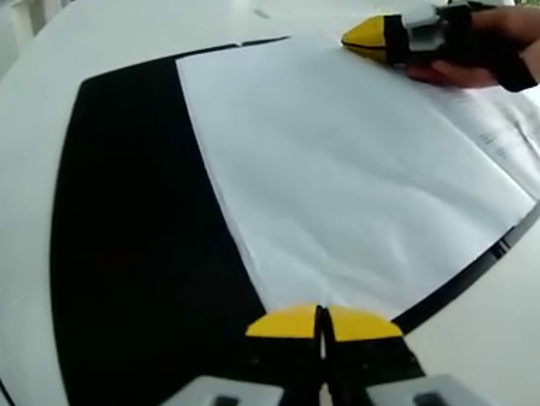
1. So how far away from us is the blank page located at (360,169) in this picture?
It's roughly 18.0 cm from the lens.
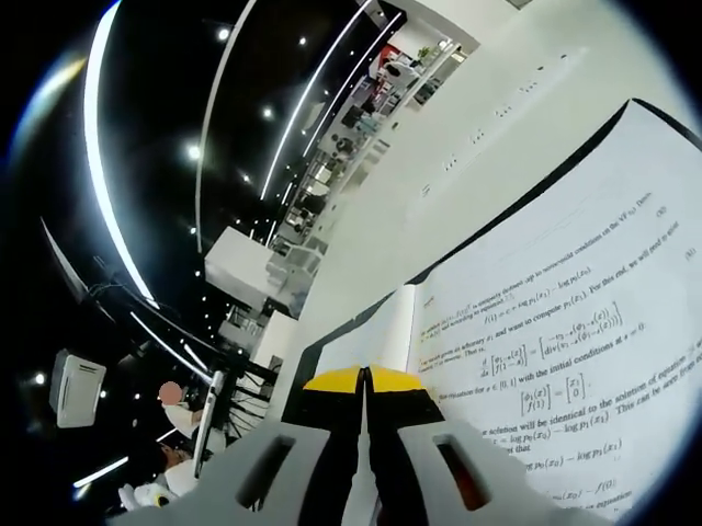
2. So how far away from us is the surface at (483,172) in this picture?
It's roughly 14.8 cm from the lens.
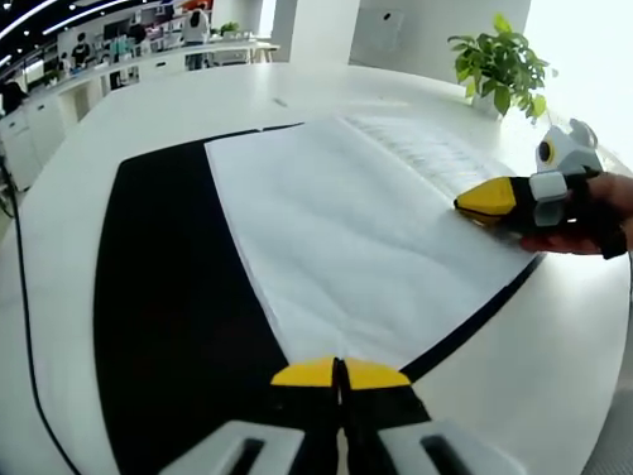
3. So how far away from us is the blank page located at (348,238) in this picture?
It's roughly 18.6 cm from the lens.
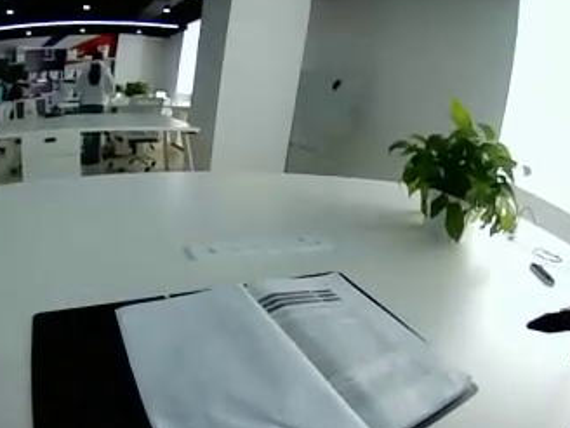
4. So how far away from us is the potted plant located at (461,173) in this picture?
It's roughly 89.7 cm from the lens.
